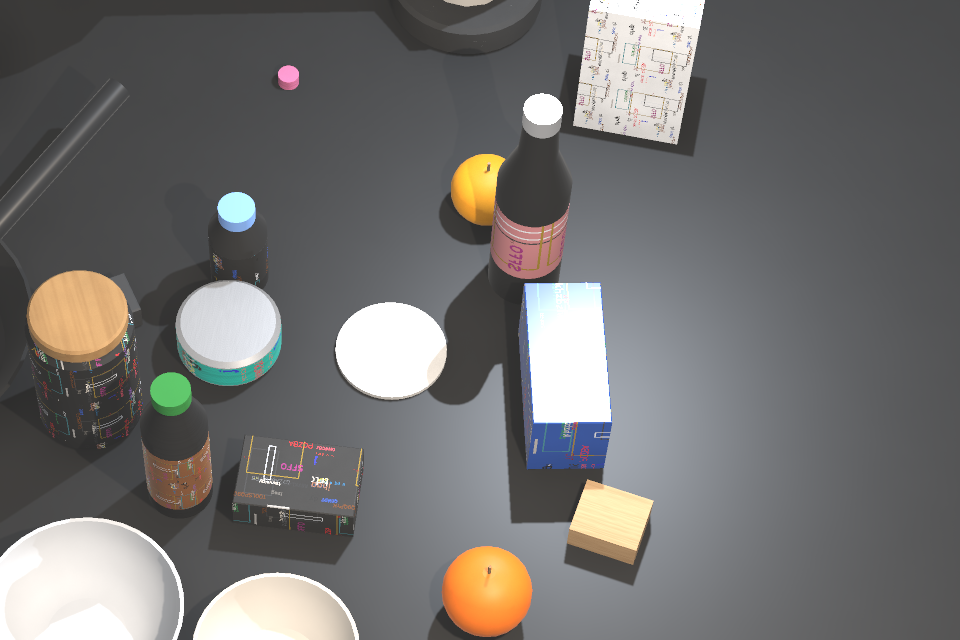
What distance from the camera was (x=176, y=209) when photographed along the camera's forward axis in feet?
7.171

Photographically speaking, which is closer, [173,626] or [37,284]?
[173,626]

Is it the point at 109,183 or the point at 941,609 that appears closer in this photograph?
the point at 941,609

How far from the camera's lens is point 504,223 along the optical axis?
206.8 cm

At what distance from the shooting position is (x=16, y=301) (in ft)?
6.874

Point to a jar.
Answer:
[84, 359]

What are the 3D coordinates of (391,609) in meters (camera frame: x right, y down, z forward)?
(-0.068, 0.224, 1.998)

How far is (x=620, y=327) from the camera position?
2.146m

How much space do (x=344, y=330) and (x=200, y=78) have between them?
290mm

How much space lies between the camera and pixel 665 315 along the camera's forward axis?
2.154 metres

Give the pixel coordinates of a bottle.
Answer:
(176, 448)

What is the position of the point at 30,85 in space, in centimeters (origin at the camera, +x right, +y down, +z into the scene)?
(-39.0, -20.4, 224.7)

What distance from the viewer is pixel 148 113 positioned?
223.8 cm

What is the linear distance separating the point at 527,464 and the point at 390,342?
0.522 ft

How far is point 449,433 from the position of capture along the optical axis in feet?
6.836

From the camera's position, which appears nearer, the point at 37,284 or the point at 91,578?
the point at 91,578

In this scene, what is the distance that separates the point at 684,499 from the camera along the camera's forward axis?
2.062 metres

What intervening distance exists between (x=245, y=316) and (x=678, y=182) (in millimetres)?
402

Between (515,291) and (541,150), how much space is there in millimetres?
181
